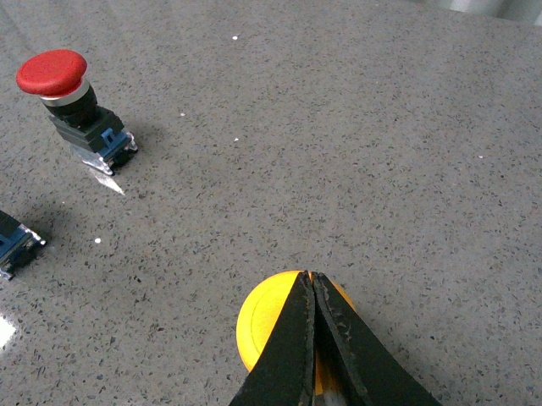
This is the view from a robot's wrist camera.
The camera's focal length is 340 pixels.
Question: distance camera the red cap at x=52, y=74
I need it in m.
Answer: The depth is 0.187m.

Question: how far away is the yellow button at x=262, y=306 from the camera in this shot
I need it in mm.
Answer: The depth is 106mm.

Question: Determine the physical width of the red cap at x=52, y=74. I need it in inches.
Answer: Something like 1.4in.

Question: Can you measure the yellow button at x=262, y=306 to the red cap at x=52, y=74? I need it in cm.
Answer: 18.0cm or so.

